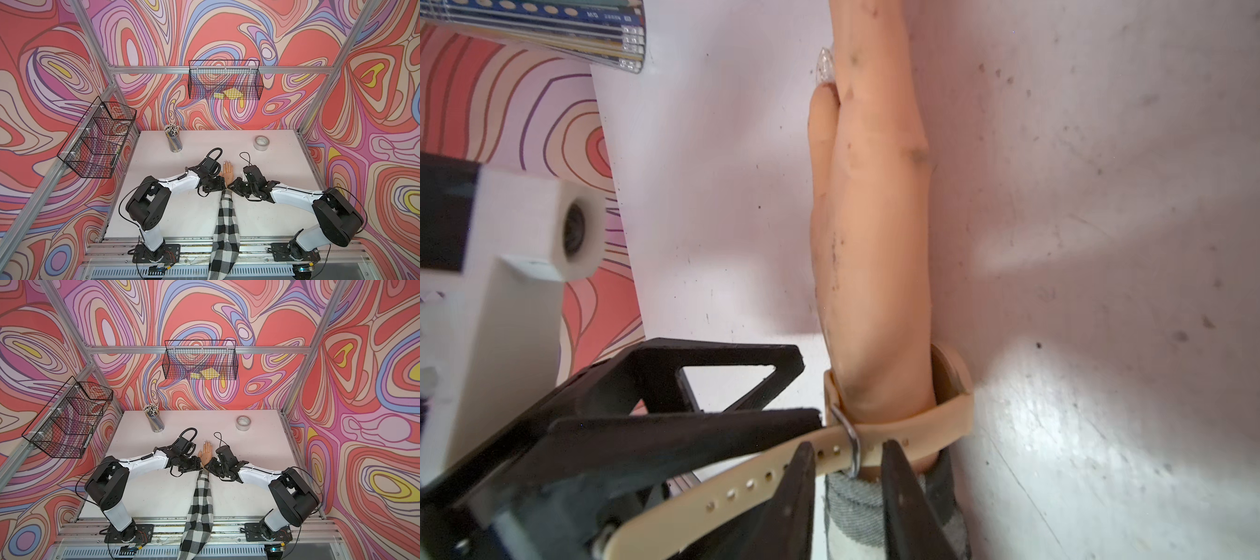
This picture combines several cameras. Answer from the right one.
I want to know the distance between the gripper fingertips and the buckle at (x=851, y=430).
I estimate 1.2 cm.
